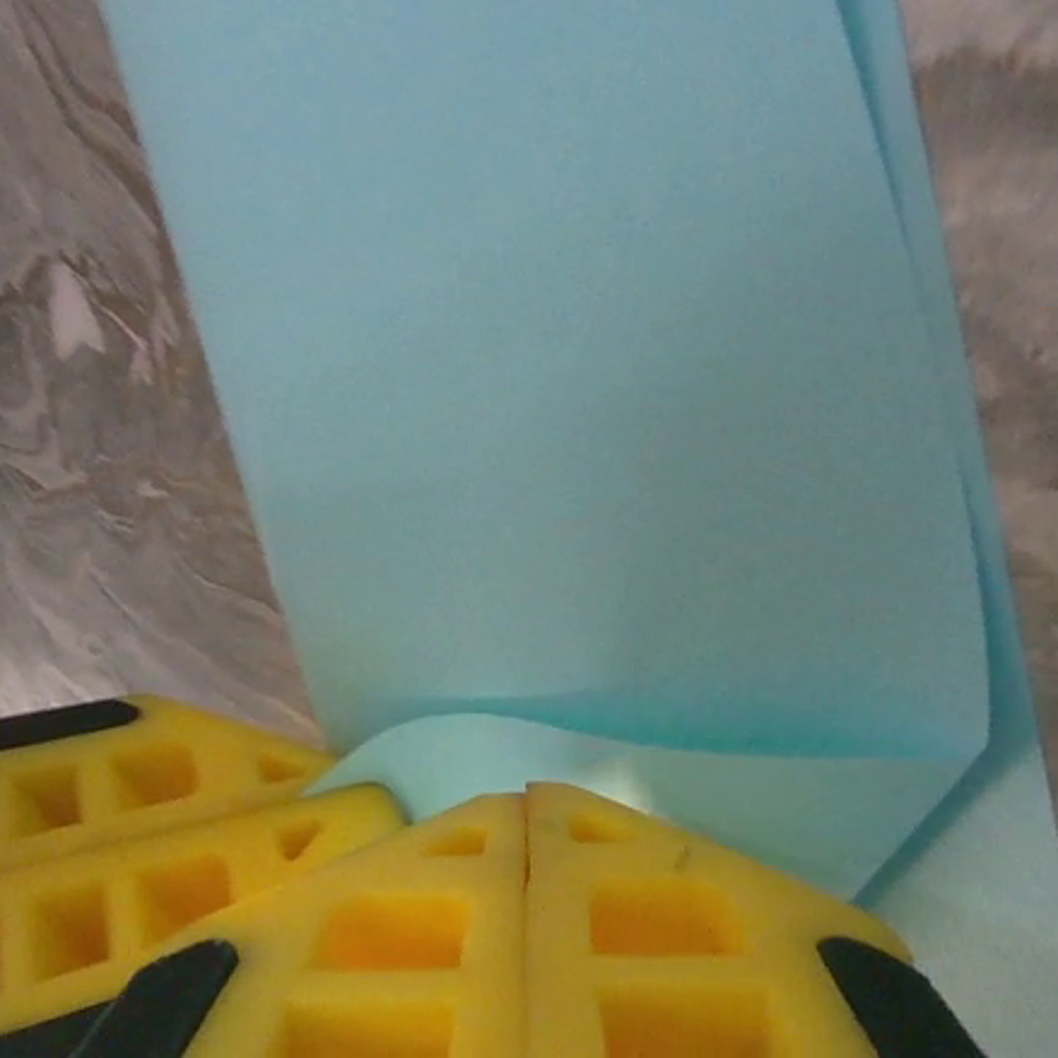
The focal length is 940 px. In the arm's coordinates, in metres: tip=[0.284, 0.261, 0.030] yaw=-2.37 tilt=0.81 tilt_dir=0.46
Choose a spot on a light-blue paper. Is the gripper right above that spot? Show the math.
Light-blue paper: at (548, 201)
Spot straight below the gripper: (604, 790)
Error right in the image ~ -0.004 m
Error up in the image ~ 0.061 m
Image right, in the arm's axes = (cos(yaw), sin(yaw)) = (cos(-2.37), sin(-2.37)) = (-0.717, -0.697)
Image up, in the arm's axes = (-sin(yaw), cos(yaw)) = (0.697, -0.717)
Move = error right * image right + error up * image up = -0.004 * (-0.717, -0.697) + 0.061 * (0.697, -0.717) = (0.045, -0.041) m
Goal = tip + move = (0.284, 0.261) + (0.045, -0.041) = (0.329, 0.220) m
Length of the move = sqrt(0.045**2 + (-0.041)**2) = 0.061 m
Lined up (within 0.02 m)? 0.061 >= 0.02, so no
